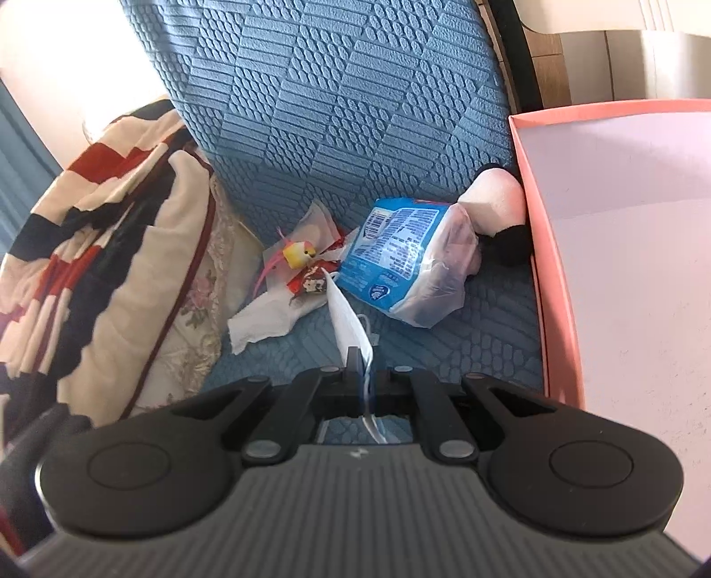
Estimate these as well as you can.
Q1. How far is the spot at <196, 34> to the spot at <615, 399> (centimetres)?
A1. The distance is about 50.9 cm.

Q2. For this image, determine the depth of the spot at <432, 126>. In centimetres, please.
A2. Its depth is about 28.8 cm.

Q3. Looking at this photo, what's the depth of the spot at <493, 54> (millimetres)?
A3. Maybe 214 mm.

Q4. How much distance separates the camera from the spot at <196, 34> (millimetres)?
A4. Around 259 mm.

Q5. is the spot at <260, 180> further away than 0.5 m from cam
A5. No.

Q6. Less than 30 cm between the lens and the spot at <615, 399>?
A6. Yes.

